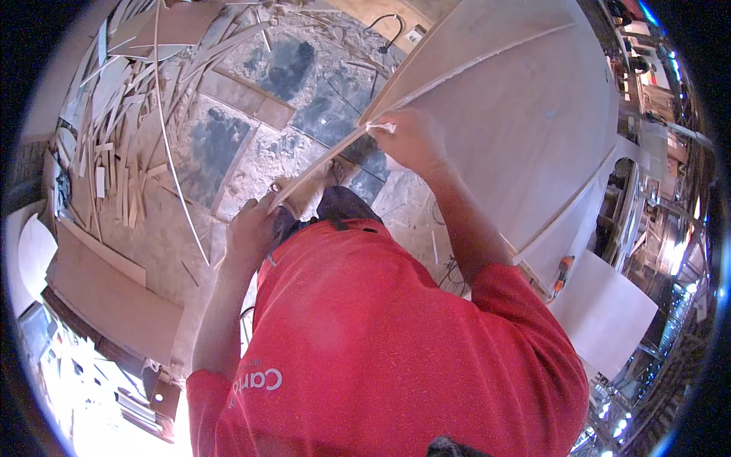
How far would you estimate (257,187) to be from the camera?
117.9cm

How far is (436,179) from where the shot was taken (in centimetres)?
33.1

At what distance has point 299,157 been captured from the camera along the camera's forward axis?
1199 mm

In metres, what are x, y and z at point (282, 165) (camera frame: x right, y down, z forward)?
(-0.458, -0.389, 1.183)

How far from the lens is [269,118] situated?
1.048 m

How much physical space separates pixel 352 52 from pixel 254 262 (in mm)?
1357

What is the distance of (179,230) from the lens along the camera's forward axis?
3.411ft

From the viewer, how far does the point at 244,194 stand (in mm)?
1157

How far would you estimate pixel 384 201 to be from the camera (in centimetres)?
142.8

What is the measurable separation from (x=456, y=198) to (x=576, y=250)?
1.205m

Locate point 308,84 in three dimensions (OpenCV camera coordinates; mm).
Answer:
(-317, -838, 1058)

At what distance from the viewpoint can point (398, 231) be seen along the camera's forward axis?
1.572 meters

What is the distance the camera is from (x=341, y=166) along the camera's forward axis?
49.83 inches

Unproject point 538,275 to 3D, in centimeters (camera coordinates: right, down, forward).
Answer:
(78.2, 17.4, 84.3)
